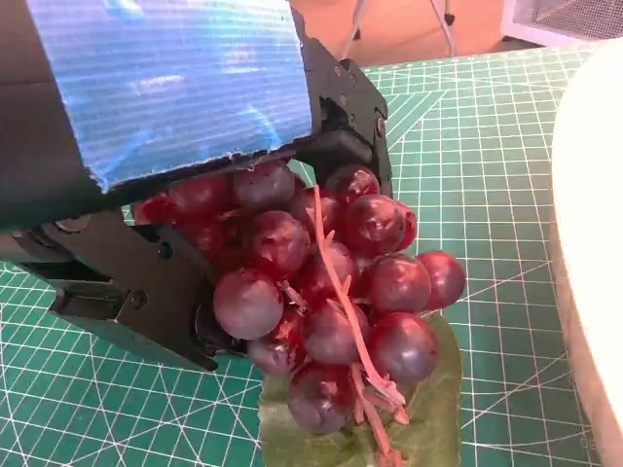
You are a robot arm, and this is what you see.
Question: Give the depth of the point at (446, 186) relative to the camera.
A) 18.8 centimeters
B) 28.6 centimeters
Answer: A

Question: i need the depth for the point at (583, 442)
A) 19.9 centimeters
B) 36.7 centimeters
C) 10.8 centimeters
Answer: C

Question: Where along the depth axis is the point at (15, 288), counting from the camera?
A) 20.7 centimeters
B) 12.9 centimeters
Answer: A

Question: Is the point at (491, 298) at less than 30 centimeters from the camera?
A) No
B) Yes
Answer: B

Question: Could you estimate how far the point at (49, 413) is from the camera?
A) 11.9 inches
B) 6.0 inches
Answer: B

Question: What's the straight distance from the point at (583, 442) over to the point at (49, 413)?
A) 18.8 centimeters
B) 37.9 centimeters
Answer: A

